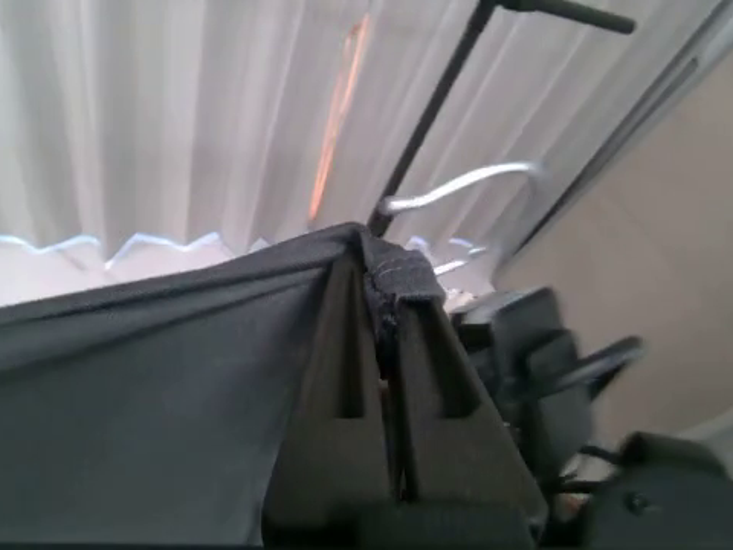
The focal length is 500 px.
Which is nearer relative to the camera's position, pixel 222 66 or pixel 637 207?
pixel 222 66

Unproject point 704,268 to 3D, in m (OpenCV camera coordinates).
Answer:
(0.950, -0.019, 1.465)

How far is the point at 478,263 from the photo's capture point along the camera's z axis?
6.856ft

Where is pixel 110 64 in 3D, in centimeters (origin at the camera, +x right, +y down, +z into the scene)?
(-58.3, -48.0, 108.8)

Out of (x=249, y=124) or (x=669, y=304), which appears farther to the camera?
(x=669, y=304)

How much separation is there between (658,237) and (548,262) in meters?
0.386

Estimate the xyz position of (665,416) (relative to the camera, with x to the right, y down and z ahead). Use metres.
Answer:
(0.905, 0.431, 1.572)

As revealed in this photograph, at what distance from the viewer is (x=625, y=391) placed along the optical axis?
165.9 cm

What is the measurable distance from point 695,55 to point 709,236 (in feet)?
1.725

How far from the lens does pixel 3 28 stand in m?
0.963

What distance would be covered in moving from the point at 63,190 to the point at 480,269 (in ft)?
5.005

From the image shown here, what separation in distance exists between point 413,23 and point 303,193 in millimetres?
590

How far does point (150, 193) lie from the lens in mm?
1427

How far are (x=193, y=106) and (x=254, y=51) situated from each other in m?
0.211

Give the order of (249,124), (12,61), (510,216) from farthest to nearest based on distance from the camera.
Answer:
(510,216), (249,124), (12,61)

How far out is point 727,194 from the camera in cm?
141.3

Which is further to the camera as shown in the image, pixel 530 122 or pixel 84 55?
pixel 530 122

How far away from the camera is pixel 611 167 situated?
1.670 metres

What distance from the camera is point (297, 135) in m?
1.404

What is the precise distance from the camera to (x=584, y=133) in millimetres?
1710

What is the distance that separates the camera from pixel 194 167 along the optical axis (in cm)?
138.2

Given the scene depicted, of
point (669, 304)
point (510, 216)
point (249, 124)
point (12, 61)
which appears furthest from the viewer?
point (510, 216)

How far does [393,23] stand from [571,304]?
112.6cm
